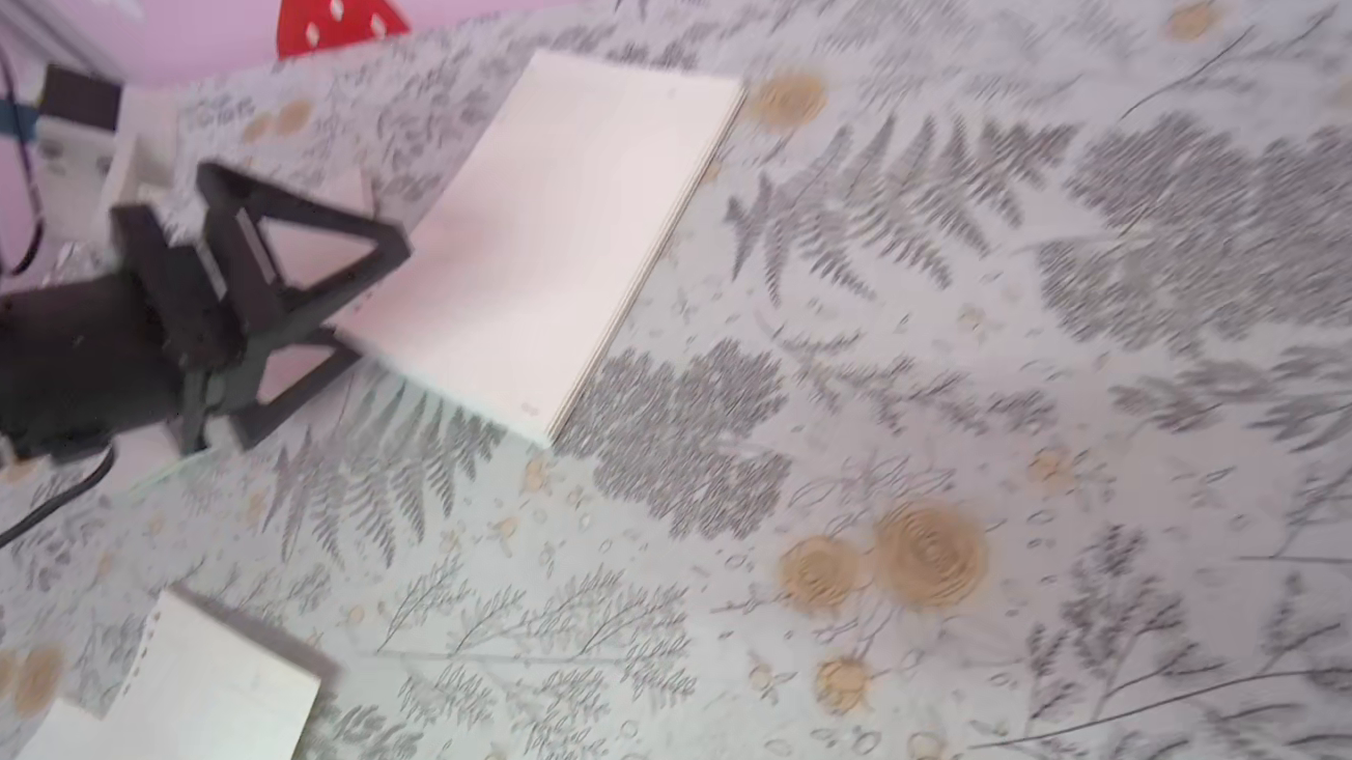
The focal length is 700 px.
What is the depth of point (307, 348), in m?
0.371
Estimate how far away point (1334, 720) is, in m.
0.205
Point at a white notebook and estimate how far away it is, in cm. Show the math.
Location: (493, 318)
Opposite edges: (436, 390), (622, 65)
Span in pixels = √((622 − 436)² + (390 − 65)²) = 374 px
Real span ≈ 22.0 cm
Depth = focal length × real span ÷ span in pixels = 700 × 22.0 ÷ 374 = 41.2 cm
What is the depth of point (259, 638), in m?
0.361
